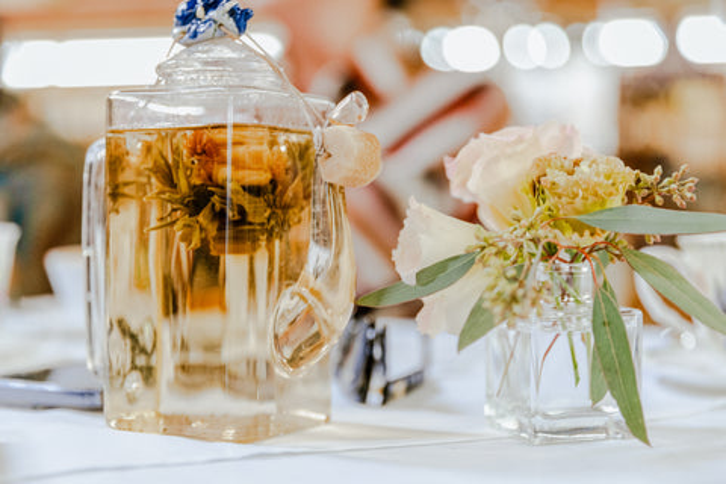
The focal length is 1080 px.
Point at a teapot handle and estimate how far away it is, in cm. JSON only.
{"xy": [94, 251], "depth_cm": 53.8}
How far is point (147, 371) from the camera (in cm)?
49.3
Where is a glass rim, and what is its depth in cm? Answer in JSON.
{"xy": [210, 91], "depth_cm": 48.5}
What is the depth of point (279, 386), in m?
0.491
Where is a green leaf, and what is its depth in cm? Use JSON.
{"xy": [617, 359], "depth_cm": 44.3}
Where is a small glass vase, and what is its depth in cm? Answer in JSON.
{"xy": [555, 366], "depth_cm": 47.6}
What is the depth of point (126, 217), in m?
0.498
